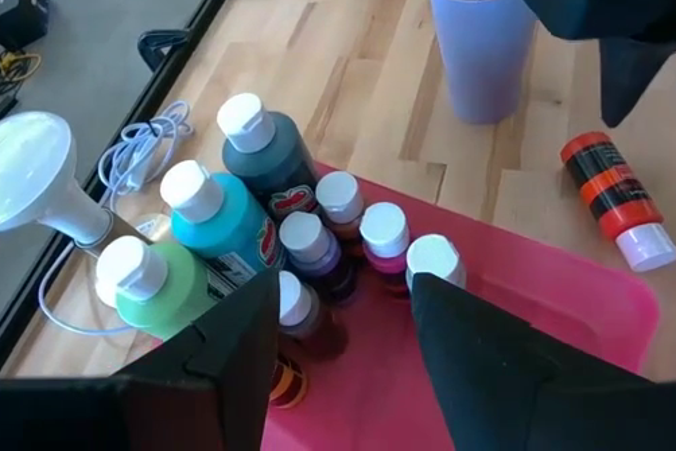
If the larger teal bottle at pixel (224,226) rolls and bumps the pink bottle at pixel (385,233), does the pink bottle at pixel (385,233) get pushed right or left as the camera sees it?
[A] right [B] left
A
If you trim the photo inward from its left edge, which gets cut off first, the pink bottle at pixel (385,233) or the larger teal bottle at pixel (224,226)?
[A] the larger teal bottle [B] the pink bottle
A
